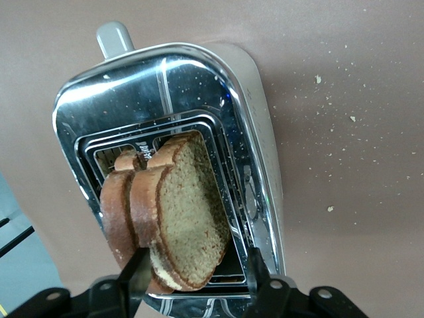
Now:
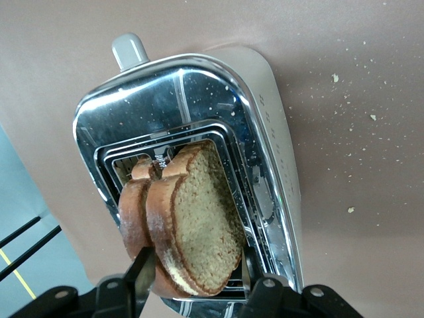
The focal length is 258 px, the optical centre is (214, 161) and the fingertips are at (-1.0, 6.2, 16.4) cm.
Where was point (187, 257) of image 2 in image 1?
[171, 250]
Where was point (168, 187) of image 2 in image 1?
[154, 176]
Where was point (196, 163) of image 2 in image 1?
[182, 154]
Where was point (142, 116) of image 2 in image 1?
[127, 105]
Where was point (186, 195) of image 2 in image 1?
[172, 186]
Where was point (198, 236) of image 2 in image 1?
[183, 229]
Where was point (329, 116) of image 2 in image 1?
[312, 116]
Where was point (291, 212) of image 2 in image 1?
[275, 208]
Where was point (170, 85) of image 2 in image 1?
[158, 74]
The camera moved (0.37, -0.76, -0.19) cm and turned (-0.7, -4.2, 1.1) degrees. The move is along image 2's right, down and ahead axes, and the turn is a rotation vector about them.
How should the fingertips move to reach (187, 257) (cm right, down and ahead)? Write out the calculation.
Same point in image 1: (171, 250)
Lens distortion: small
Corrected for the turn = (171, 250) rotated by (0.7, 4.2, -1.1) degrees = (192, 246)
Shift in y = 246 − 257 = -11 px
Pixels from centre = 246 − 161 = 85 px
Depth = (focal length × move down − pixels from centre × move ahead) ÷ shift = (258 × (-0.76) − 85 × (-0.19)) ÷ (-11) = (-196.08 − (-16.15)) ÷ (-11) = -179.93 ÷ (-11) = 16.4 cm
Right of the camera = (x − centre x) × depth ÷ focal length = (187 − 214) × 16.4 ÷ 258 = -1.7 cm
Down from the camera = (y − centre y) × depth ÷ focal length = (257 − 161) × 16.4 ÷ 258 = 6.1 cm
From the fingertips = (right, down, depth) − fingertips = (-1.7, 6.1, 16.4) − (-1.0, 6.2, 16.4) = (-0.7, -0.1, 0.0) cm
If I closed now, would that point be between the fingertips? yes
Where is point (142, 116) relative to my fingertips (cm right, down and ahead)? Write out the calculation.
Same point in image 1: (127, 105)
Lens distortion: small
Corrected for the turn = (127, 105) rotated by (0.7, 4.2, -1.1) degrees = (146, 104)
Shift in y = 104 − 116 = -12 px
Pixels from centre = 104 − 161 = -57 px
Depth = (focal length × move down − pixels from centre × move ahead) ÷ shift = (258 × (-0.76) − (-57) × (-0.19)) ÷ (-12) = (-196.08 − 10.83) ÷ (-12) = -206.91 ÷ (-12) = 17.2 cm
Right of the camera = (x − centre x) × depth ÷ focal length = (142 − 214) × 17.2 ÷ 258 = -4.8 cm
Down from the camera = (y − centre y) × depth ÷ focal length = (116 − 161) × 17.2 ÷ 258 = -3.0 cm
From the fingertips = (right, down, depth) − fingertips = (-4.8, -3.0, 17.2) − (-1.0, 6.2, 16.4) = (-3.8, -9.2, 0.8) cm
If I closed now, would that point be between the fingertips? no
